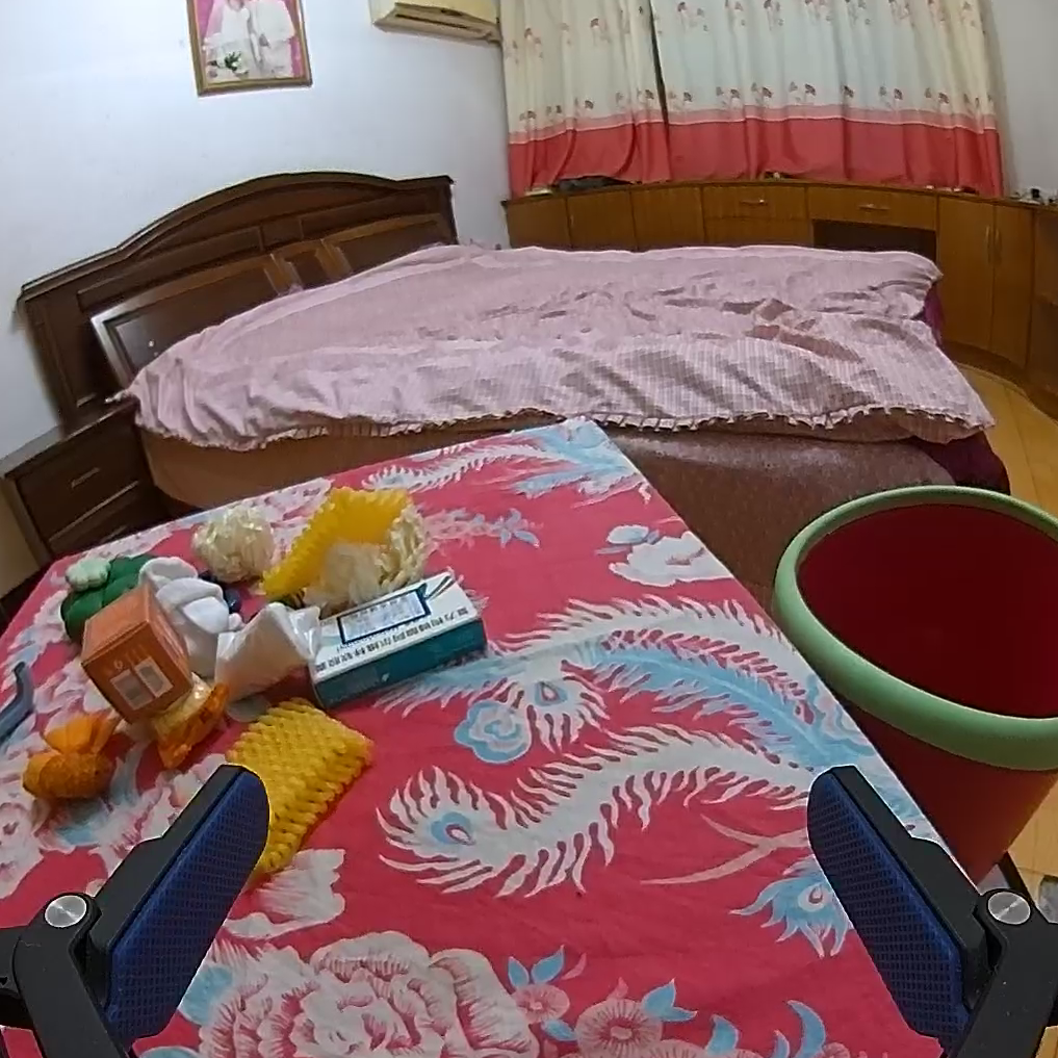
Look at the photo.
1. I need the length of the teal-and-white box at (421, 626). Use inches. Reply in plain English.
3.5 in end to end.
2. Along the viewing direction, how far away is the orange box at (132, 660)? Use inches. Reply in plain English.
Approximately 10.4 in.
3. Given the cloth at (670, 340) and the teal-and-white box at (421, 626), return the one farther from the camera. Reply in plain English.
It's the cloth.
